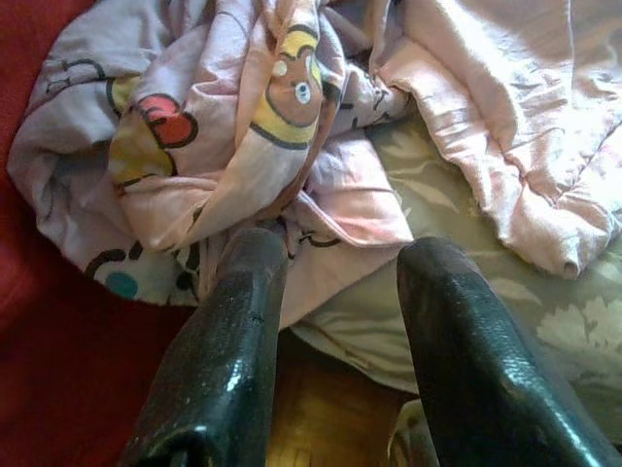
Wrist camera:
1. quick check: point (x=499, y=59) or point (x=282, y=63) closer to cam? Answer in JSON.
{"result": "point (x=282, y=63)"}
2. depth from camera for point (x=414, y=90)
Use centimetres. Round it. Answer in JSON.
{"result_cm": 30}
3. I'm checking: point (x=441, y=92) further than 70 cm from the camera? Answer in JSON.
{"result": false}
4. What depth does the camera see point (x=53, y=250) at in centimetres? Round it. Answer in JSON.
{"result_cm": 32}
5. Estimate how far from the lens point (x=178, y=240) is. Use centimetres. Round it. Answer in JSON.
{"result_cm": 24}
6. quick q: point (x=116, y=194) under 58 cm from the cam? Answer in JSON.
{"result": true}
